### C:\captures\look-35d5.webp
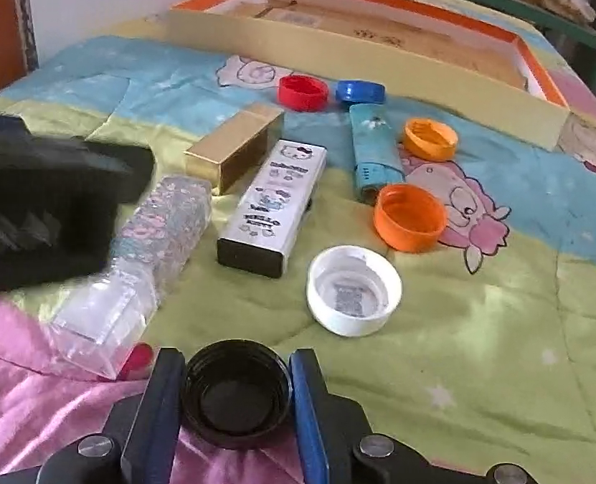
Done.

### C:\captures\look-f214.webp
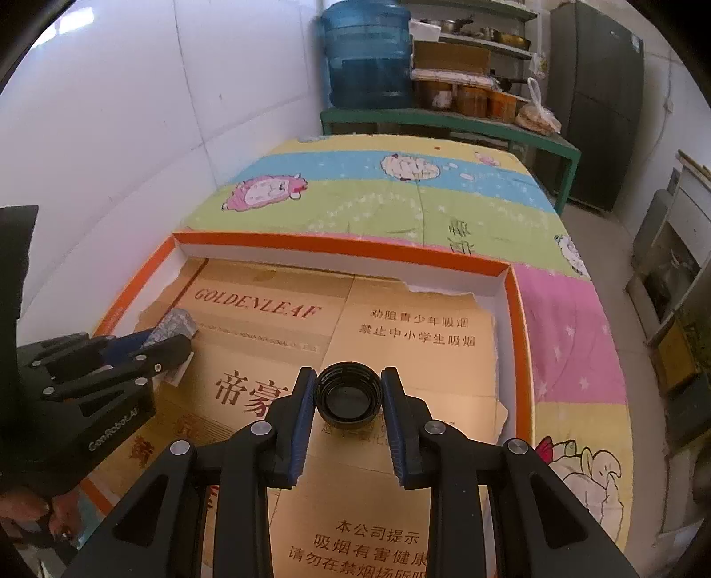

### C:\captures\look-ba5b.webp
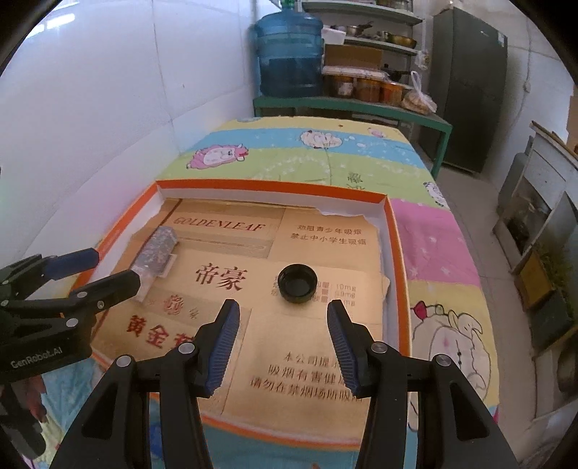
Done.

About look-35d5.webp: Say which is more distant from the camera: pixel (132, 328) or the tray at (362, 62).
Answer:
I'd go with the tray at (362, 62).
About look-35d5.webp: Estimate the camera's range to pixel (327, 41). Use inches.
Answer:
It's about 10.9 inches away.
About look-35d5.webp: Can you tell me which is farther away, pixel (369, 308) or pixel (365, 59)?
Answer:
Probably pixel (365, 59).
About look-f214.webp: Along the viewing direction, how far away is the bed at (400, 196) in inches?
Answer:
Depth: 11.6 inches.
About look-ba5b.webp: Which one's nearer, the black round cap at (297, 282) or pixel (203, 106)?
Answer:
Going with the black round cap at (297, 282).
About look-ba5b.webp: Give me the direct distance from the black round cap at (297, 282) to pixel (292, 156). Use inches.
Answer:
About 10.1 inches, straight-line.
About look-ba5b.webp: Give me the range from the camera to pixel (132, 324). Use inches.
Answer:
6.3 inches.
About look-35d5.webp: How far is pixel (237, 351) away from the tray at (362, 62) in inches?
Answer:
Best guess: 9.1 inches.
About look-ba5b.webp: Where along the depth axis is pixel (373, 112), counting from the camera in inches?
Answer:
I'd estimate 26.7 inches.
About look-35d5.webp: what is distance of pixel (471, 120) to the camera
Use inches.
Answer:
11.1 inches or so.
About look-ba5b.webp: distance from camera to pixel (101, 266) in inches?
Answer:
It's about 7.4 inches away.
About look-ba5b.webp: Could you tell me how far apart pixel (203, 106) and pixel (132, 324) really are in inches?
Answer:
Somewhere around 20.8 inches.
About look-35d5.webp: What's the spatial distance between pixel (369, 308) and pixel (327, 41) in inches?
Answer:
My estimate is 7.9 inches.
